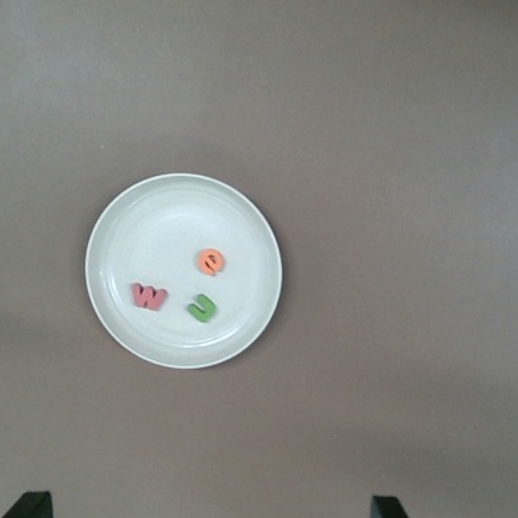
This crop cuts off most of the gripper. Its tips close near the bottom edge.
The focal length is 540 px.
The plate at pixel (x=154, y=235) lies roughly 17 inches from the fingertips.
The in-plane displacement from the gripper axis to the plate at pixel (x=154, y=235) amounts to 3 inches left and 4 inches up.
